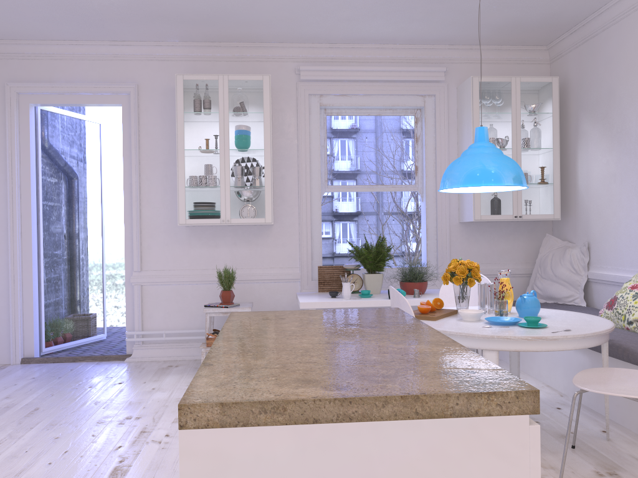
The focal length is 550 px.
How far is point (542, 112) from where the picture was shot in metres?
5.02

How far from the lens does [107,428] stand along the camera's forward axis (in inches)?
130

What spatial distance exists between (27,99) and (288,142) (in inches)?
95.8

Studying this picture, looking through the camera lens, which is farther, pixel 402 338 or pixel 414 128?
pixel 414 128

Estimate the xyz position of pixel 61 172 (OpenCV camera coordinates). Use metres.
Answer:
(-2.59, -0.67, 5.56)

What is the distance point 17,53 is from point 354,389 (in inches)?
207

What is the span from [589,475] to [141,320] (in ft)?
12.7

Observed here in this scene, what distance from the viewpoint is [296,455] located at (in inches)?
38.6

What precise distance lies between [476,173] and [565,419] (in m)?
1.57

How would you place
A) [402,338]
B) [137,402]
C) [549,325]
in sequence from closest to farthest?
[402,338] → [549,325] → [137,402]

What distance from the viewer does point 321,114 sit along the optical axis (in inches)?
212

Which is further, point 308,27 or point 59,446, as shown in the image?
point 308,27

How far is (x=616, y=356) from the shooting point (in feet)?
10.4

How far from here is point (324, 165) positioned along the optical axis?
17.7 feet

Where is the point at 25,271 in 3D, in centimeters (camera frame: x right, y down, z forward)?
(-271, 30, 509)

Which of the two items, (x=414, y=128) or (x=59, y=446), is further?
(x=414, y=128)

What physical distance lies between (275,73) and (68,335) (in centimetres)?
335

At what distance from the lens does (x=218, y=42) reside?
5.10 m

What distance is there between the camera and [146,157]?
5.13 m

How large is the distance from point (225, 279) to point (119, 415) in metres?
1.46

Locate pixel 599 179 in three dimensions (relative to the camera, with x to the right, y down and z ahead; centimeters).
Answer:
(236, -50, 465)

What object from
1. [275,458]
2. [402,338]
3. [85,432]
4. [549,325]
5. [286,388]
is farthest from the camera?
[85,432]

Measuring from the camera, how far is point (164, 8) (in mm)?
4331
